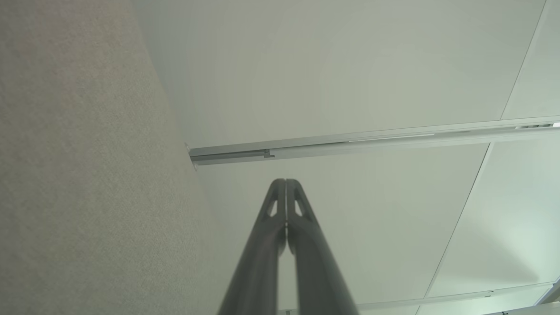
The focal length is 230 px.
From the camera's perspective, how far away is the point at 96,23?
0.21 meters

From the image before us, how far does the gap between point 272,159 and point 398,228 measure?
0.52 metres

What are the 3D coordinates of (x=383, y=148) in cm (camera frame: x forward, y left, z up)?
(65.7, -29.3, 2.5)

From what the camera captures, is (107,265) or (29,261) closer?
(29,261)

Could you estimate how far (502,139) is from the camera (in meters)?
0.60

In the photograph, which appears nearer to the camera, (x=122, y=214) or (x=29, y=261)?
(x=29, y=261)

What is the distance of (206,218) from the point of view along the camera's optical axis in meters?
0.45

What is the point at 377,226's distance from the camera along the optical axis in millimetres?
841

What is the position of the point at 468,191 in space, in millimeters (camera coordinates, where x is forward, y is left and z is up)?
(734, -613, -111)

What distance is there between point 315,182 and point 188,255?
1.564 ft

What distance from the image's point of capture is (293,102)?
2.038 ft

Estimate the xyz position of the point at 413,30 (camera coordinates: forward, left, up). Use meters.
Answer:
(0.497, -0.294, 0.280)

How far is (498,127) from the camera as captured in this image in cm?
59.0

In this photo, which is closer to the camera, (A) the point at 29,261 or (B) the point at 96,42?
(A) the point at 29,261

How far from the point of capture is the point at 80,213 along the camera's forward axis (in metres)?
0.18

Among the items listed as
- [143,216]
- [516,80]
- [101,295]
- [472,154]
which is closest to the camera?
[101,295]

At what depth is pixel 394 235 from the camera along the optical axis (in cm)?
85.7

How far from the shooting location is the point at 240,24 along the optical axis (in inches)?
20.43

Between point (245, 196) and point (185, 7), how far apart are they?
0.56 meters

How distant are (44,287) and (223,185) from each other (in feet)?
2.13

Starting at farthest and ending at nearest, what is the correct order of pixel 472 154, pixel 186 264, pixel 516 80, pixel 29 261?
1. pixel 472 154
2. pixel 516 80
3. pixel 186 264
4. pixel 29 261

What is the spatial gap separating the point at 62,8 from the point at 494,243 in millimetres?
1312

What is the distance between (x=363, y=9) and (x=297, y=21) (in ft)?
0.47
